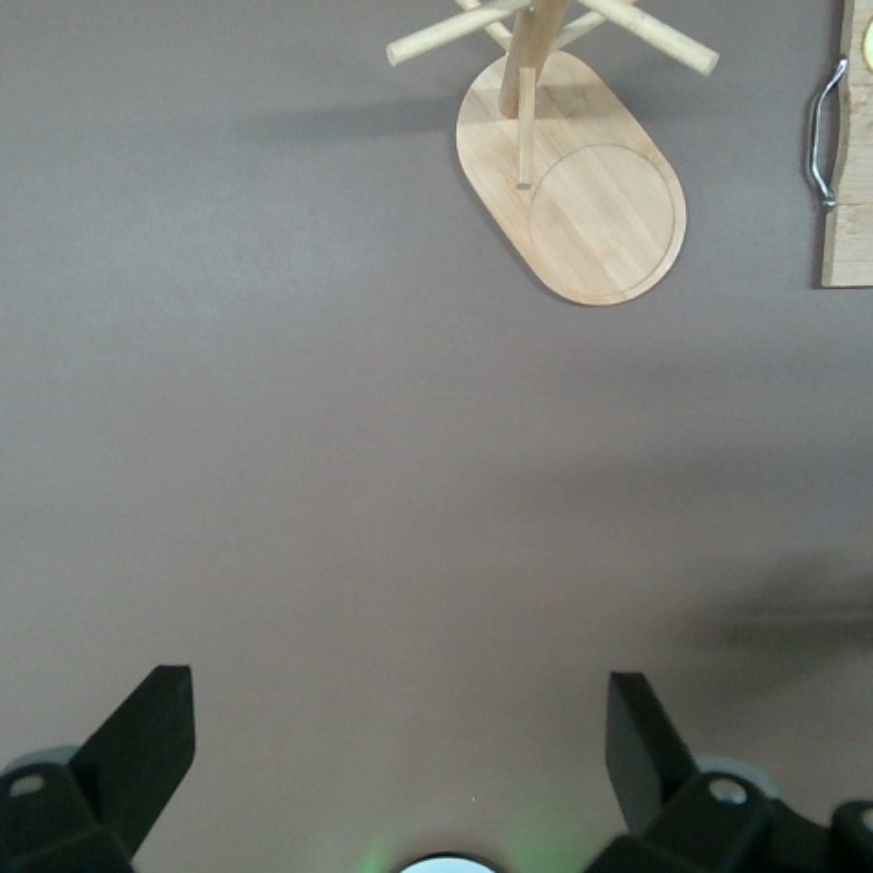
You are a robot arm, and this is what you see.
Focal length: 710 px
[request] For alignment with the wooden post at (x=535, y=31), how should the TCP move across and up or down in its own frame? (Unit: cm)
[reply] 5.8 centimetres right, then 26.5 centimetres up
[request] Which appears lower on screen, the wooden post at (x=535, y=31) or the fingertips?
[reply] the fingertips
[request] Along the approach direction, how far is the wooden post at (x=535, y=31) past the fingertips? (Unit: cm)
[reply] roughly 23.8 centimetres
